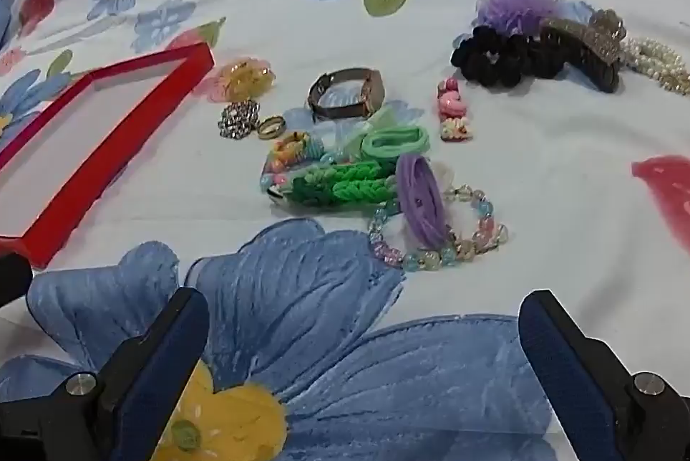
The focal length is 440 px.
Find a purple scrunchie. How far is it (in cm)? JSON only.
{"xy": [421, 202], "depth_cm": 21.6}
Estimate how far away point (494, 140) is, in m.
0.27
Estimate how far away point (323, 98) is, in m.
0.35
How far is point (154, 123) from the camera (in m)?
0.36
